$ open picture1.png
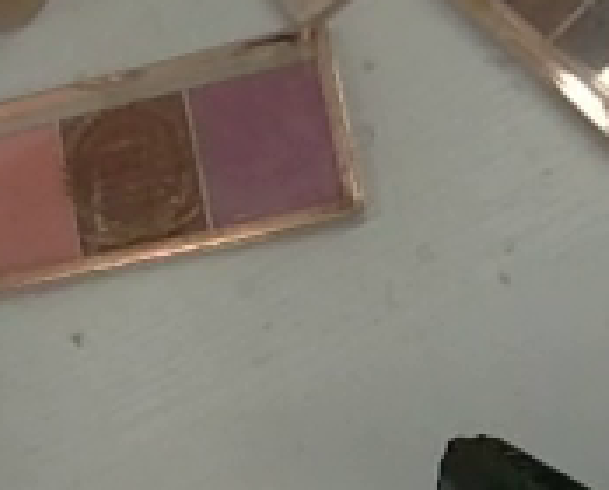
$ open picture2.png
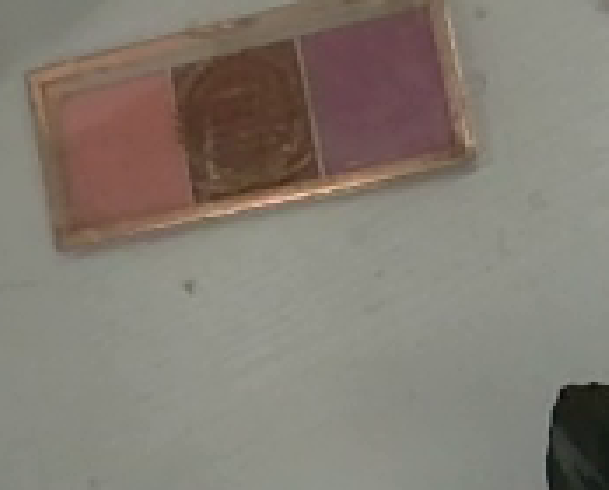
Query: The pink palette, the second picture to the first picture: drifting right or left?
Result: left
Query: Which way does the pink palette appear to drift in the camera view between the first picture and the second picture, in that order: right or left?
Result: right
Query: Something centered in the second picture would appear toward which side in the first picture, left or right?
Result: left
